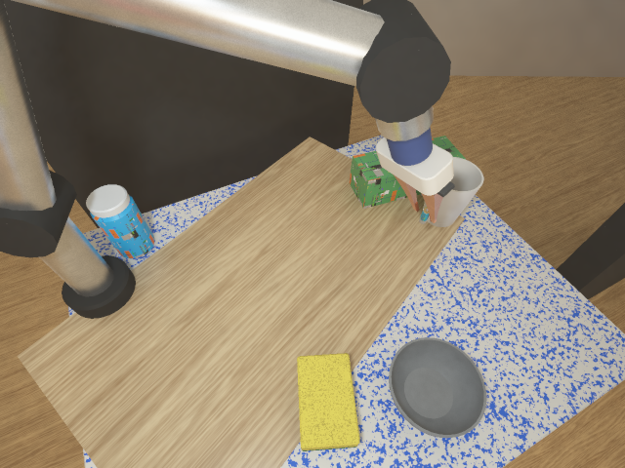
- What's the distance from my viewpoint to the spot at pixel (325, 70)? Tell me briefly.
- Close to 28.4cm.
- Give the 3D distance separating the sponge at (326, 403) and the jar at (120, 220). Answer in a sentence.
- I'd say 38.6cm.
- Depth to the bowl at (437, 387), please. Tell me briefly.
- Depth: 47.9cm.
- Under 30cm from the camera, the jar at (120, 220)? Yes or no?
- No.
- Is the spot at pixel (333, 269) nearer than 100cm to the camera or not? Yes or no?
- Yes.
